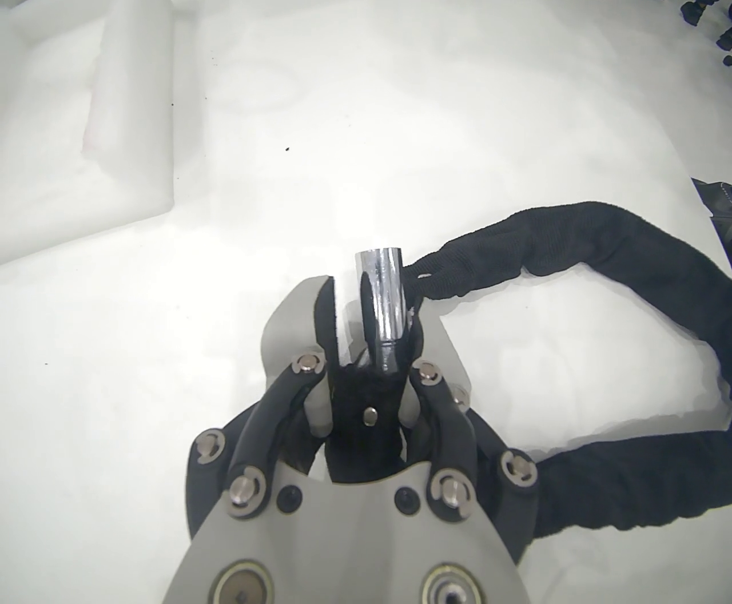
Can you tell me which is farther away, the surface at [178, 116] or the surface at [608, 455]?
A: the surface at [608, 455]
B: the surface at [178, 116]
B
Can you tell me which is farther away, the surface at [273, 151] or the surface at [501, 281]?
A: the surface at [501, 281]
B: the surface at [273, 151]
B
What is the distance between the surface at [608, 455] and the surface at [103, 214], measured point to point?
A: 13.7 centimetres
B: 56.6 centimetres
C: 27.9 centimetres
C
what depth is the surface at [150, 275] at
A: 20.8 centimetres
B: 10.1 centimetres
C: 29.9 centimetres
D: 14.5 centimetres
D
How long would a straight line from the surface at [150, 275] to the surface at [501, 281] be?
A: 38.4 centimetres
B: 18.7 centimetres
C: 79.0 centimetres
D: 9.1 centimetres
B
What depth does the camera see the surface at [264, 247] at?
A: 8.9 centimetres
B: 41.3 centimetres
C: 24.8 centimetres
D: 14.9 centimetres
D
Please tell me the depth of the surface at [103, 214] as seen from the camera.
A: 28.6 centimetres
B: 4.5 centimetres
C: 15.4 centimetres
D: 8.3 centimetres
C
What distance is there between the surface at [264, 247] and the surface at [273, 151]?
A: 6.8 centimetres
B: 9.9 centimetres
A
